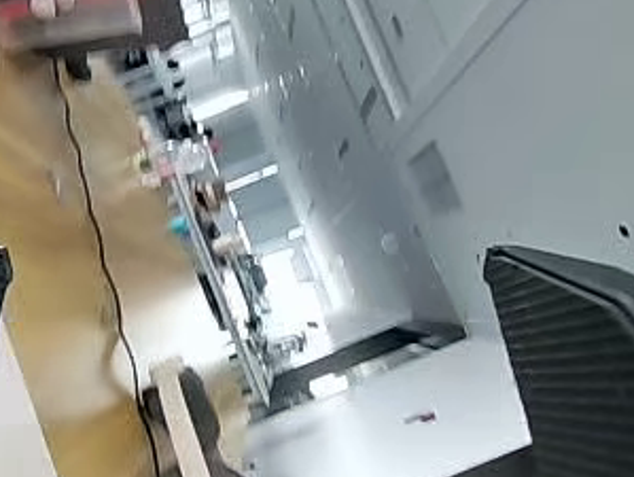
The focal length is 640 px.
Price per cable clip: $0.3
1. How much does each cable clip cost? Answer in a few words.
$0.3 per clip.
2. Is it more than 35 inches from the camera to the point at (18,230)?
Nope
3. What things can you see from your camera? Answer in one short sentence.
I can see a thin cable, a tan surface, a ridged object, a pale panel and a blurry, cluttered room with bright lights.
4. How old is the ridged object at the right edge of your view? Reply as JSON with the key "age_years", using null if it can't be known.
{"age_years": null}
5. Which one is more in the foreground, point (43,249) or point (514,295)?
Point (514,295)
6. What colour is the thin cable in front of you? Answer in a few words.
It's black.
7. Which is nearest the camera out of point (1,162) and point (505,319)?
Point (505,319)
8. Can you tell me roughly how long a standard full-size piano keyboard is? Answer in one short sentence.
A standard 88-key piano keyboard is roughly 1.2 metres long.
